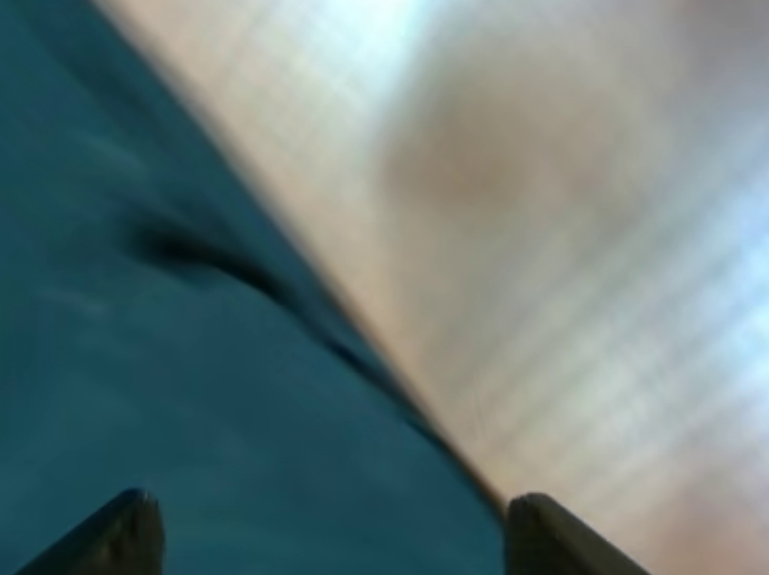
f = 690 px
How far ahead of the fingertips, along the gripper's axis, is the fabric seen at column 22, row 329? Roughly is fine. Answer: Roughly 12cm.
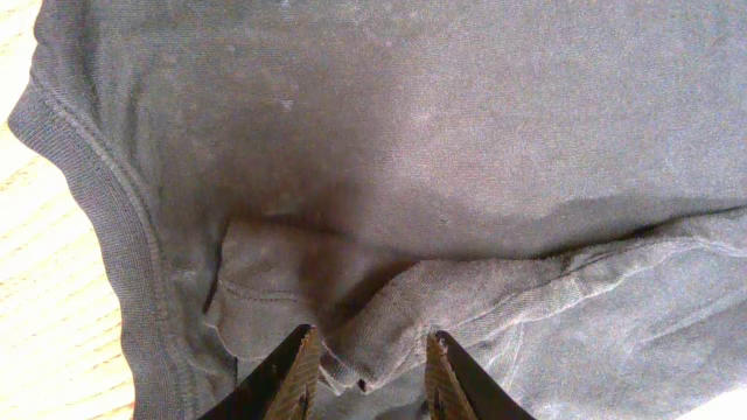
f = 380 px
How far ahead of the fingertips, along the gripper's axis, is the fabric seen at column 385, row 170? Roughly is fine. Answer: Roughly 6cm.
